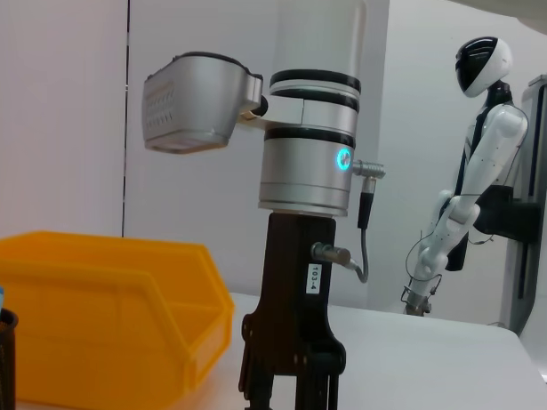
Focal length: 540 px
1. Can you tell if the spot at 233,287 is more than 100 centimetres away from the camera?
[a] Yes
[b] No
[b] No
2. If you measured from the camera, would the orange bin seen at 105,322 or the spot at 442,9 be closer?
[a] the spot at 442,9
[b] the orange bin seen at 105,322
[b] the orange bin seen at 105,322
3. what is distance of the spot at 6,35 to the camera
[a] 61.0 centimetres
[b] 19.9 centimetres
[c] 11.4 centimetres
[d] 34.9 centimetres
[a] 61.0 centimetres
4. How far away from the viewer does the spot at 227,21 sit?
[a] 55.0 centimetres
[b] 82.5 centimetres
[b] 82.5 centimetres
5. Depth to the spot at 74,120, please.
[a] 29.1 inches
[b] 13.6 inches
[a] 29.1 inches
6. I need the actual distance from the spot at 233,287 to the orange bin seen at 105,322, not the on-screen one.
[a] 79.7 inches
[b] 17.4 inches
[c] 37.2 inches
[b] 17.4 inches
